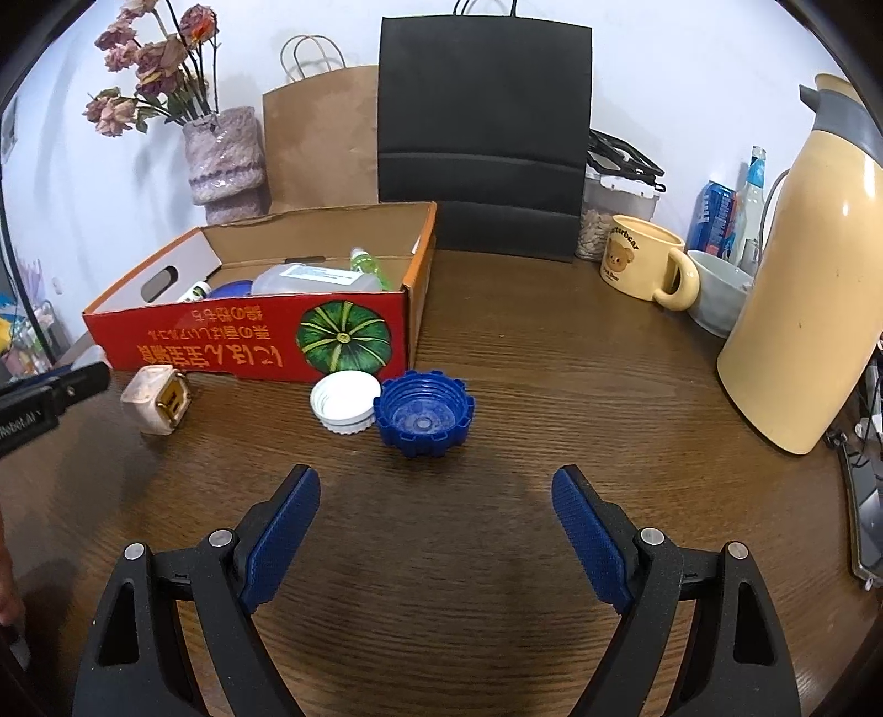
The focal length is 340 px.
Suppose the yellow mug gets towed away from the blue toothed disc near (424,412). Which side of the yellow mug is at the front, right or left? Right.
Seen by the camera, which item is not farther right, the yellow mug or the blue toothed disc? The blue toothed disc.
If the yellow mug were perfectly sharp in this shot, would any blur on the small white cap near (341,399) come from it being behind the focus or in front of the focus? In front of the focus.
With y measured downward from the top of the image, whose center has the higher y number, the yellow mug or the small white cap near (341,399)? The small white cap.
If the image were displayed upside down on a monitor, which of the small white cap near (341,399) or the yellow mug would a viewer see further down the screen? The yellow mug.
